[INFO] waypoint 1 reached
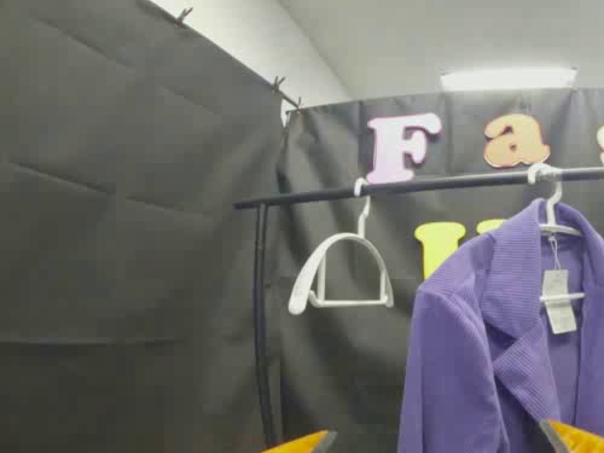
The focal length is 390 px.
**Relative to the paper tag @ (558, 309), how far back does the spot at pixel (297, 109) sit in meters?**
Around 1.254 m

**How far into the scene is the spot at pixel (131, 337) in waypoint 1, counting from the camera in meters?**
Around 0.879 m

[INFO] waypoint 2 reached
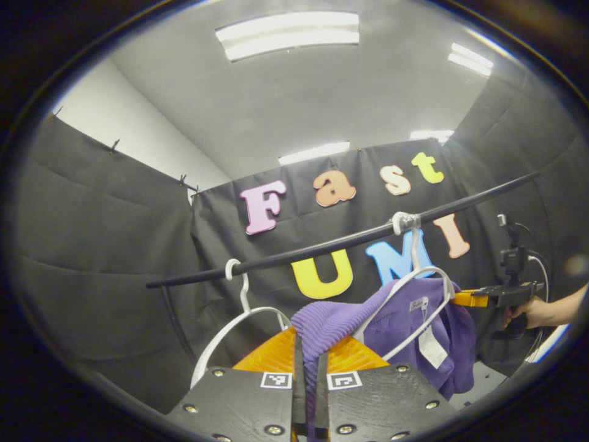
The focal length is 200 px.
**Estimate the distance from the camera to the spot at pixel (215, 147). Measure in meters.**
Around 2.332 m

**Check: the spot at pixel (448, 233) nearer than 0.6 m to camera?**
No

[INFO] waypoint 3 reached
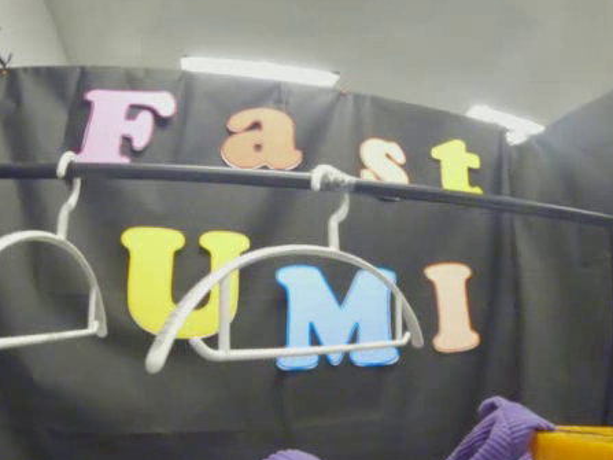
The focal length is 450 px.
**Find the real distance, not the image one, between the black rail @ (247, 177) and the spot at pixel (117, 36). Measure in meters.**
Around 2.831 m

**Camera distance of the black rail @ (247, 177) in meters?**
Around 0.437 m

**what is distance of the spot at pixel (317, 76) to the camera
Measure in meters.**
Around 3.029 m

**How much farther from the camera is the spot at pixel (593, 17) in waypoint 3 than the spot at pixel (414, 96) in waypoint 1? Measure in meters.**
0.423 m

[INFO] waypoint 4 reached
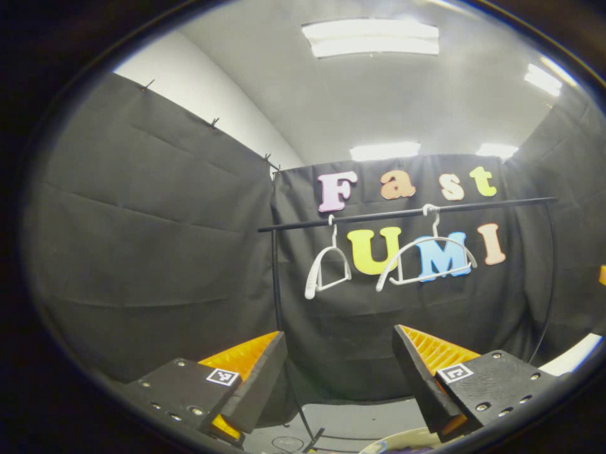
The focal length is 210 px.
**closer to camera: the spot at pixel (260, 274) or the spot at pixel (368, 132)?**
The spot at pixel (260, 274)

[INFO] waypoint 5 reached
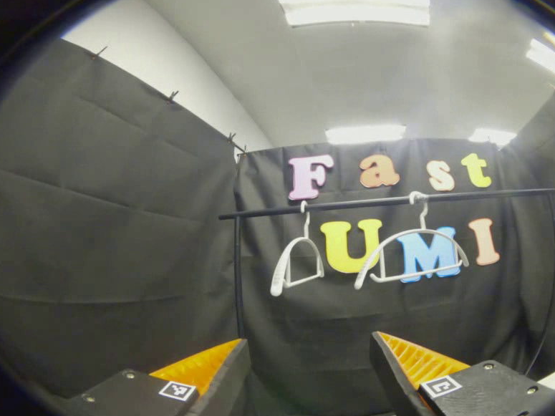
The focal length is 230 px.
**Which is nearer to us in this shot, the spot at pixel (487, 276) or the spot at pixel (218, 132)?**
The spot at pixel (487, 276)

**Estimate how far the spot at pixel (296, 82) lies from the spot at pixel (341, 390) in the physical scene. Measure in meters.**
Around 2.956 m

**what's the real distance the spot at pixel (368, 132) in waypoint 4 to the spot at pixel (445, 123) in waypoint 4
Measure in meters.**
Around 1.120 m

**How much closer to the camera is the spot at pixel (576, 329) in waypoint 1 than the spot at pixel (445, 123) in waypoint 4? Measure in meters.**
1.455 m

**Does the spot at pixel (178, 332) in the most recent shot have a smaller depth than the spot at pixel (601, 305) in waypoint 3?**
Yes

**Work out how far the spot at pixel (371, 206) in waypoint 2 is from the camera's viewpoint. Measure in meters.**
Around 1.020 m

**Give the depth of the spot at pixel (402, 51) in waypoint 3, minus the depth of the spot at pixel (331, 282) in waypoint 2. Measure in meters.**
1.769 m

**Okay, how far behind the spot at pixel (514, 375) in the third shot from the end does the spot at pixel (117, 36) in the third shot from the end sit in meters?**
Around 1.431 m

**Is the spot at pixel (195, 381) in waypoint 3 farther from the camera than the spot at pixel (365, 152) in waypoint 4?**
No

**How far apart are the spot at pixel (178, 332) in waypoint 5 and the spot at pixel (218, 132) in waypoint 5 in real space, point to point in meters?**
Around 1.416 m

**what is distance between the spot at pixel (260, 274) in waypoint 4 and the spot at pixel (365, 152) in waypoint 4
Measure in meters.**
Around 2.612 m

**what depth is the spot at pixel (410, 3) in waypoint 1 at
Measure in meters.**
Around 2.117 m

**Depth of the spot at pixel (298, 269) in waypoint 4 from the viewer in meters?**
Around 1.204 m

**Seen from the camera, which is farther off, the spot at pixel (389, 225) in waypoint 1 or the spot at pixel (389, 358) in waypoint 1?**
The spot at pixel (389, 225) in waypoint 1

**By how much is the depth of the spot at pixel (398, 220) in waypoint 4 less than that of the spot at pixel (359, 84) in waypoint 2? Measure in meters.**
0.431 m

